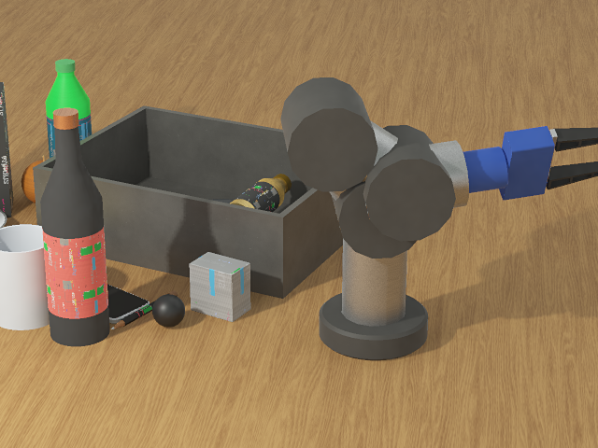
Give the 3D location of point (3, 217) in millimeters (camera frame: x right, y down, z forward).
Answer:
(-437, -9, 2146)

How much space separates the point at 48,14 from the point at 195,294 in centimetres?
150.7

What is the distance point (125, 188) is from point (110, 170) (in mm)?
242

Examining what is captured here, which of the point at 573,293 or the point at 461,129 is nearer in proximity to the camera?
the point at 573,293

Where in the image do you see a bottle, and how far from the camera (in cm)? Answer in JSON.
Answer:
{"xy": [74, 243], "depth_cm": 177.9}

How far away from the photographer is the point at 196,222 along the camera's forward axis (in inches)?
77.90

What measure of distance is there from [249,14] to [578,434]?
1802mm

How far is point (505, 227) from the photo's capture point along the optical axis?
2.181 metres

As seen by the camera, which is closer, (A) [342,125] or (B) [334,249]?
(A) [342,125]

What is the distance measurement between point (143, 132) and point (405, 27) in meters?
1.011

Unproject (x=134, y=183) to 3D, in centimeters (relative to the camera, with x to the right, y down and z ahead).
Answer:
(-26.3, -6.5, 231.7)

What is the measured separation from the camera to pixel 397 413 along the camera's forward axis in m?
1.692

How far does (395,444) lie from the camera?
5.347 ft

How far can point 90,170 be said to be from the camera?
2.193m

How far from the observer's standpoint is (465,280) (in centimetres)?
201.4

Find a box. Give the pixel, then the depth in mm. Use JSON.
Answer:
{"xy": [220, 287], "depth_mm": 1887}

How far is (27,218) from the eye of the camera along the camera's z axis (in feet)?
7.234

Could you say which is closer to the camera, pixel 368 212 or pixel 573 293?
pixel 368 212

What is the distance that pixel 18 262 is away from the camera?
1838 millimetres
